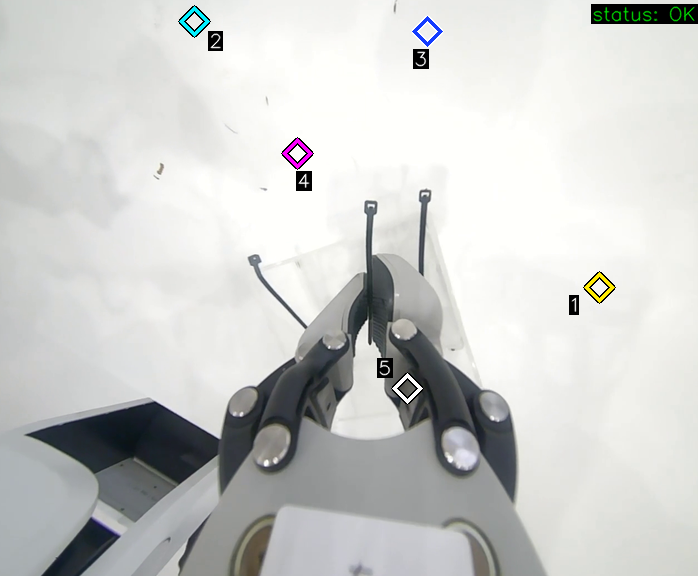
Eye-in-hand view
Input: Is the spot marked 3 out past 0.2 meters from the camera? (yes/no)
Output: no
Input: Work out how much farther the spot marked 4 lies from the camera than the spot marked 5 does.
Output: The range offset of the spot marked 4 beyond the spot marked 5 is 0.054 meters.
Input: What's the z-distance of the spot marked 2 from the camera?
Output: The spot marked 2 is at a depth of 0.131 meters.
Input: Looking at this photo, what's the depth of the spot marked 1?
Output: Relative to the camera, the spot marked 1 sits at a depth of 0.118 meters.
